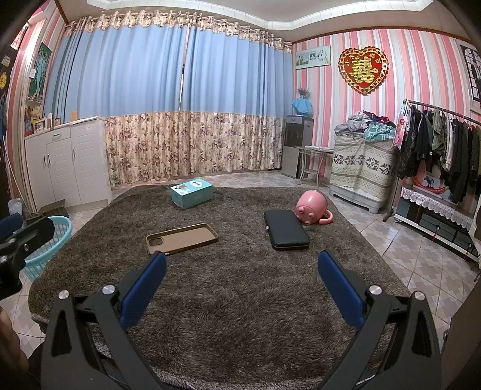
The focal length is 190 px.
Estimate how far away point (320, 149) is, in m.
2.368
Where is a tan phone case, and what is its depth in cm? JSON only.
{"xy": [173, 241], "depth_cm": 36.3}
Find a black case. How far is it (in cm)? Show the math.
Position in the image: (283, 225)
Edges: (267, 230), (303, 228)
Apparent size = √((303 - 267)² + (230 - 228)²) = 36 px
Real size ≈ 8.2 cm
Depth = focal length × real size / apparent size = 190 × 8.2 / 36 = 43.3 cm
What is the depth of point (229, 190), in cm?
61.8
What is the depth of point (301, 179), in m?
2.813
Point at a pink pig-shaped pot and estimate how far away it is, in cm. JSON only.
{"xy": [311, 207], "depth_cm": 43.8}
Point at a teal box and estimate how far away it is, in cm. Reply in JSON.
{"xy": [189, 194], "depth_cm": 50.1}
